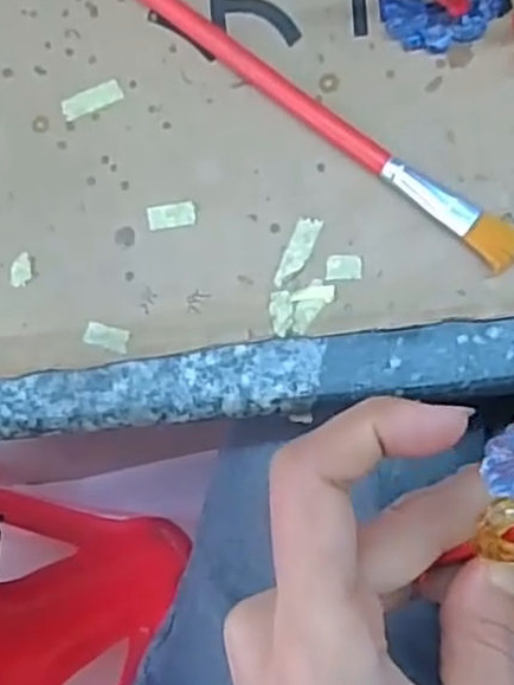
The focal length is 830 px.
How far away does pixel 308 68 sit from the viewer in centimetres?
28.7

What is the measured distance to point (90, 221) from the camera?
0.944 feet

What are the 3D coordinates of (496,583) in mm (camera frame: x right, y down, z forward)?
(58, 59, 203)

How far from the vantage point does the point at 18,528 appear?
87.3cm

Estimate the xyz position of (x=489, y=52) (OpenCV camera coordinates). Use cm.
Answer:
(7.3, -9.1, 28.2)

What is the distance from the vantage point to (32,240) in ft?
0.95

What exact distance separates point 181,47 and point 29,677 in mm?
541

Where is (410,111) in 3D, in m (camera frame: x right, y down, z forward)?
(0.048, -0.073, 0.281)

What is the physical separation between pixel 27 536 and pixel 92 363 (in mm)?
638

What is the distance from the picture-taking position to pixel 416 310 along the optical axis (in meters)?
0.28

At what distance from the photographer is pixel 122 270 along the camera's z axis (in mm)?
286

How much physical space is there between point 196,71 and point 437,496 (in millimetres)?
169

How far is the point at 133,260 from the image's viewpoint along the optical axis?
28.7cm

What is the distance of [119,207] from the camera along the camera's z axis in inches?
11.33

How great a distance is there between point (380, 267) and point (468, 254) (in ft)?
0.09

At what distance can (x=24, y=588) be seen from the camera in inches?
26.94

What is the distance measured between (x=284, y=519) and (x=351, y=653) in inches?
1.24
